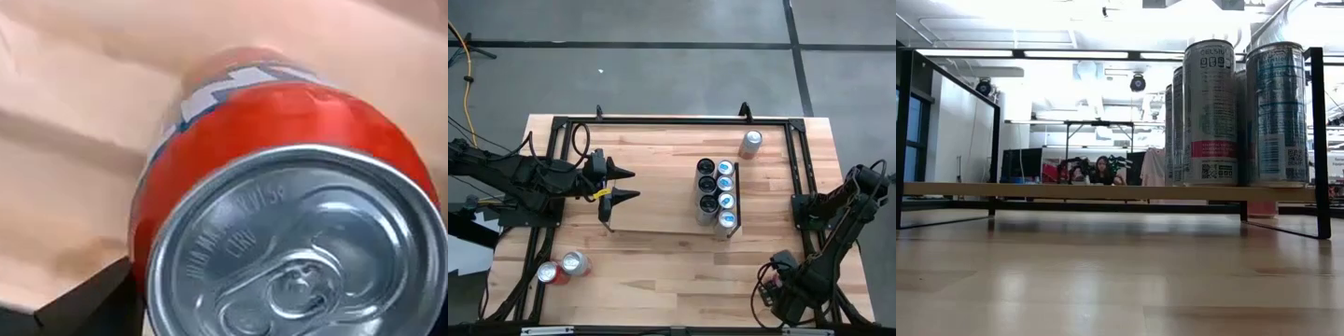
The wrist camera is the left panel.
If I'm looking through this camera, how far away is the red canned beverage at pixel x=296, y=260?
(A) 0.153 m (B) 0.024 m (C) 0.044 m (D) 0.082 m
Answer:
D
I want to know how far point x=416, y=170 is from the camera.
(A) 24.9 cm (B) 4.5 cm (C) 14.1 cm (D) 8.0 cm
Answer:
D
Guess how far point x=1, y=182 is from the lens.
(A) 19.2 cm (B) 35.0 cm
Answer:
A
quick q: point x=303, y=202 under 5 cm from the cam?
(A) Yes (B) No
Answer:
B
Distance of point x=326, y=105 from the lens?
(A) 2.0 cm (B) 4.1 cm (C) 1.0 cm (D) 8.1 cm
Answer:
D
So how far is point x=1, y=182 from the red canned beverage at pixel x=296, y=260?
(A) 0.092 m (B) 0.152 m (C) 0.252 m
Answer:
B
